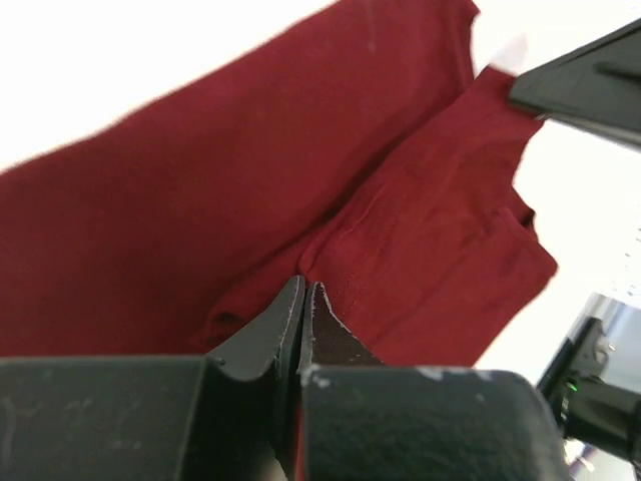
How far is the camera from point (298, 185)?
0.598 feet

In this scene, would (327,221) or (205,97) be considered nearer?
(205,97)

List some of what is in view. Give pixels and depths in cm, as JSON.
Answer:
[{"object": "white table", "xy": [121, 60], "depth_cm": 15.1}, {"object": "maroon t-shirt", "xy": [250, 170], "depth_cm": 16.8}]

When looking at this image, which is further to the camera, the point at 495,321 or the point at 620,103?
the point at 495,321

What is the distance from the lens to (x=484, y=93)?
0.235 metres

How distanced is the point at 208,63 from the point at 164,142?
0.047 metres

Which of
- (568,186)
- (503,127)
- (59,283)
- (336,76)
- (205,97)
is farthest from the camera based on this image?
(568,186)

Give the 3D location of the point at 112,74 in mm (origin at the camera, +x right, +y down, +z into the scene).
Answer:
(-79, -65, 150)

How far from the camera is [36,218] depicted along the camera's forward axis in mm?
128

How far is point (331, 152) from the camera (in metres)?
0.191

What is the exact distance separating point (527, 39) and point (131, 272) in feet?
1.115

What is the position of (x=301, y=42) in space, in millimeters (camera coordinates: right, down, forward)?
(-8, -95, 183)

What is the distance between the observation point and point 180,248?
0.511ft

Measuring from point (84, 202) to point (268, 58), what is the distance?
0.099 meters

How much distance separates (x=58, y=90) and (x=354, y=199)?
5.12 inches

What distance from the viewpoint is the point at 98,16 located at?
0.477ft

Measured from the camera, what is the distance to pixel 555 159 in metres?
0.356

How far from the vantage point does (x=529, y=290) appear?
307mm
